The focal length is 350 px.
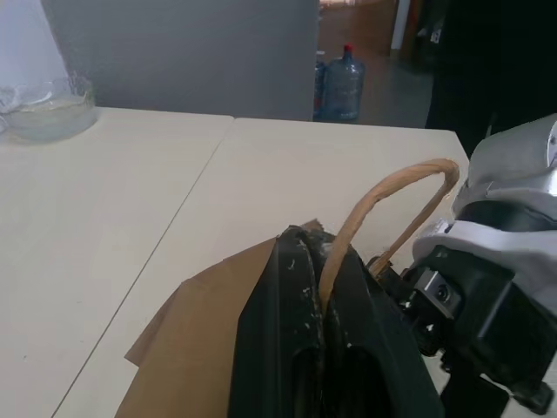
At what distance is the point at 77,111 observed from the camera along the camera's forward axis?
0.594 meters

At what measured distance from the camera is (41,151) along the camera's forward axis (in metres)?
0.559

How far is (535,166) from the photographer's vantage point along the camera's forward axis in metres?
0.151

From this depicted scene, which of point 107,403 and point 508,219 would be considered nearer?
point 508,219

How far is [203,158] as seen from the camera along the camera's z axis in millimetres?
529

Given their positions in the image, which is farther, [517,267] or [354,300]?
[517,267]

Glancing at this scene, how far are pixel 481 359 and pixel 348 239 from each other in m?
0.088

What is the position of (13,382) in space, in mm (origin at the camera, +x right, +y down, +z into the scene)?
(-210, 136, 268)

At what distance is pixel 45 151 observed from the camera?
562 millimetres

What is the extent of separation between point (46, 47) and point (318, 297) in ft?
2.850

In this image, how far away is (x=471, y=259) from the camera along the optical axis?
13.8 centimetres

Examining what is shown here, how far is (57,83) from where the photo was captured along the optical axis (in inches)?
26.63

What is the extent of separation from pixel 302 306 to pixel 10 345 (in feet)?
1.129

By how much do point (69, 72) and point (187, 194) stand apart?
53.7 centimetres

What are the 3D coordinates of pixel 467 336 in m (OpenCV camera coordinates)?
(0.067, 0.044, 0.119)

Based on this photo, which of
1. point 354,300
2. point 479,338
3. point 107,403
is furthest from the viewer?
point 107,403

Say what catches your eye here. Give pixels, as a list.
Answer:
- twisted-paper loop handle (383, 205)

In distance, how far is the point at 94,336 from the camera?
0.298 meters
